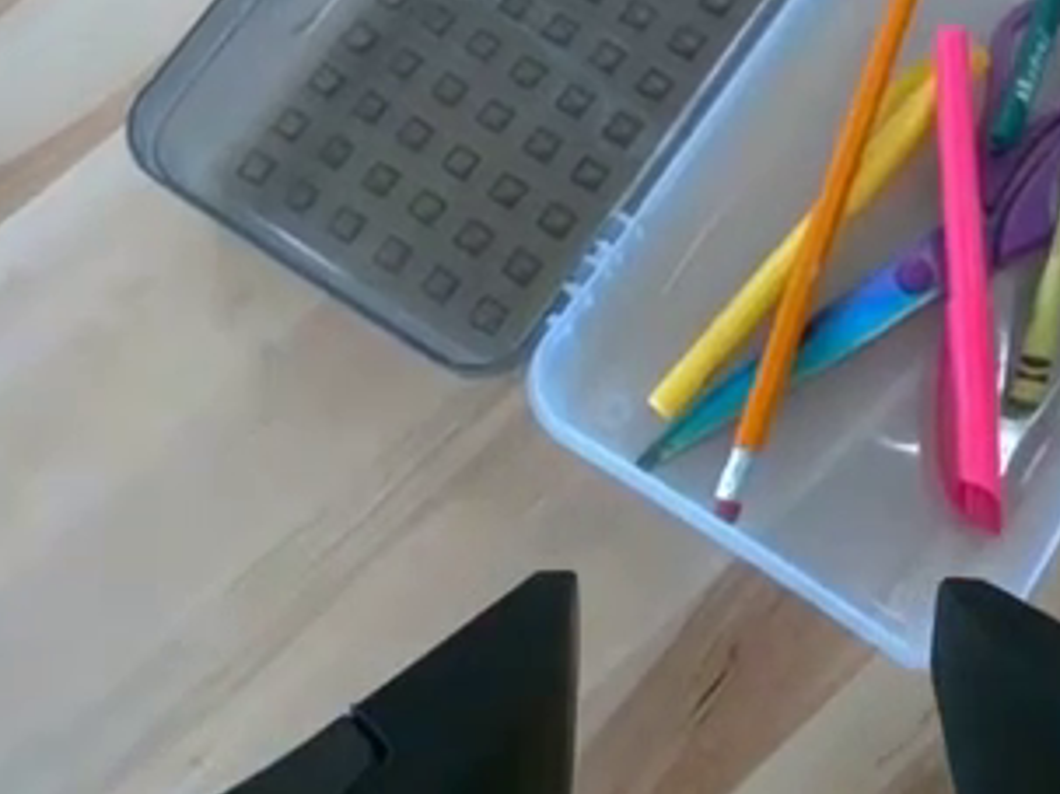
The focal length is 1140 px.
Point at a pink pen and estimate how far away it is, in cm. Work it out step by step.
Position in the image: (970, 372)
Edges: (956, 26), (971, 522)
Size in pixels = sqrt((971 - 956)^2 + (522 - 26)^2) = 496 px
True size ≈ 13.8 cm
Distance = focal length * true size / size in pixels = 1140 * 13.8 / 496 = 31.7 cm
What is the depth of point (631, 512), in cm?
31.0
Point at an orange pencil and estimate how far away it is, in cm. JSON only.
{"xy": [855, 134], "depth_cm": 31.0}
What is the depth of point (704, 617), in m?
0.302
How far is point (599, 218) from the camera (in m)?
0.328
